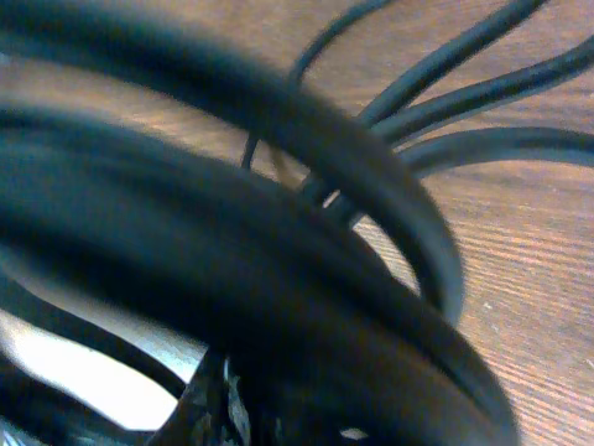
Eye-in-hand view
closer to camera: pixel (465, 181) or pixel (585, 124)? pixel (585, 124)
What's the depth to pixel (474, 201)? Answer in m. Number only. 0.16
Is the camera more than 0.1 m away from pixel (506, 369)? True or false? True
Distance from pixel (474, 201) to pixel (585, 124)? Answer in m. Number only. 0.04
From the camera's viewpoint, is pixel (568, 66) closer in than pixel (213, 35)? True or false? True
At what distance from the camera does pixel (448, 295) appear? Answer in m. Number only. 0.16
